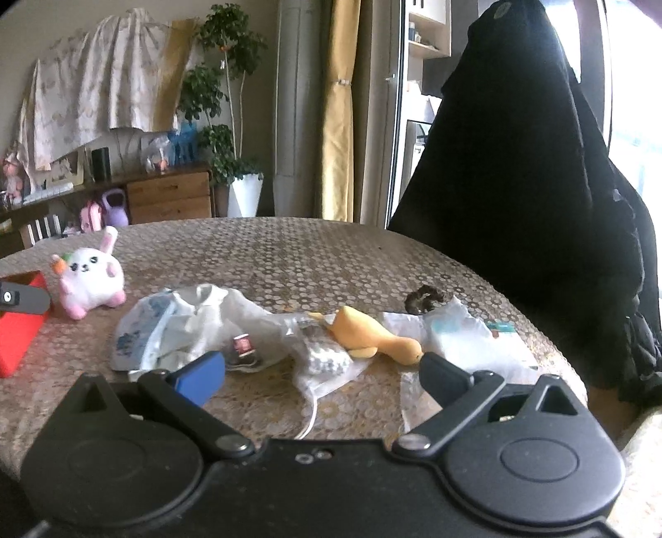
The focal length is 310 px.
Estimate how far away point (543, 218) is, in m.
0.519
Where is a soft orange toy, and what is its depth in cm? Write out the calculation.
Position in the image: (359, 333)
Opposite edges: (333, 321), (413, 364)
Apparent size = sqrt((413 - 333)**2 + (364 - 321)**2) = 91 px
Real size ~ 9.4 cm
Distance = focal length * real size / apparent size = 310 * 9.4 / 91 = 32.0 cm
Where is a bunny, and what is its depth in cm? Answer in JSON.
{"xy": [90, 275], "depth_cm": 33.4}
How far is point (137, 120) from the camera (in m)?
1.422
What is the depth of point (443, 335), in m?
0.326
